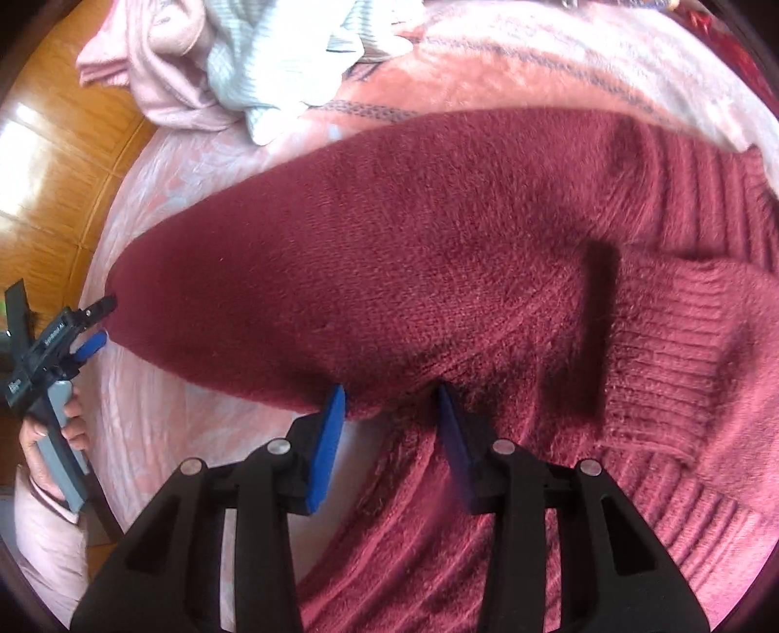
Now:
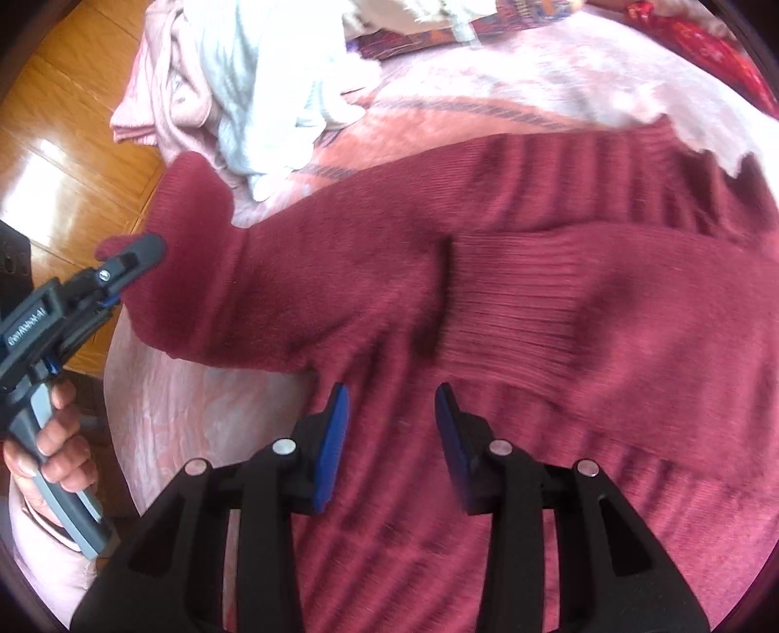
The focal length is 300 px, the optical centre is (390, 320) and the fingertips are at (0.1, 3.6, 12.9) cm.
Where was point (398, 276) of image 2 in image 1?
[526, 291]
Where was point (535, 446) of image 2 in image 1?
[658, 507]
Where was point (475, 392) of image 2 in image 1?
[617, 458]
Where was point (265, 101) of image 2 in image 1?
[289, 10]
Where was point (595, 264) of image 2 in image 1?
[733, 310]
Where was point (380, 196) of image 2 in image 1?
[481, 156]
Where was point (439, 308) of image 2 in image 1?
[585, 348]
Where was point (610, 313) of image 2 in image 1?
[740, 370]
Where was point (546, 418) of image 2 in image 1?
[673, 478]
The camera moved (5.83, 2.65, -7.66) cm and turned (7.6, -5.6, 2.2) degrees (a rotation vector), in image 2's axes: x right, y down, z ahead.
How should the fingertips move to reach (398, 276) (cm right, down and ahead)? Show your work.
In image 1: (526, 291)
Lens distortion: small
With the camera's turn undone = (526, 291) rotated by (-7.6, 5.6, -2.2) degrees = (562, 324)
Shift in x = 562 - 398 = 164 px
Pixels from centre = 562 - 390 = 172 px
Depth = (focal length × move right - pixels from centre × move ahead) / shift = (300 × 5.83 - 172 × (-7.66)) / 164 = (1749 - (-1317.52)) / 164 = 3066.52 / 164 = 18.7 cm
Right of the camera = (x - centre x) × depth / focal length = (398 - 390) × 18.7 / 300 = 0.5 cm
Down from the camera = (y - centre y) × depth / focal length = (276 - 320) × 18.7 / 300 = -2.7 cm
From the fingertips = (right, down, depth) - fingertips = (0.5, -2.7, 18.7) - (0.1, 3.6, 12.9) = (0.4, -6.3, 5.8) cm
Between the fingers? no
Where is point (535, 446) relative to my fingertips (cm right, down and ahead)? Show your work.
In image 1: (658, 507)
Lens distortion: too large to triangulate
Estimated depth ≈ 12.0 cm
Right of the camera ≈ 6.8 cm
Down from the camera ≈ 5.9 cm
From the fingertips = (right, down, depth) - fingertips = (6.8, 5.9, 12.0) - (0.1, 3.6, 12.9) = (6.7, 2.3, -0.9) cm
Between the fingers? no
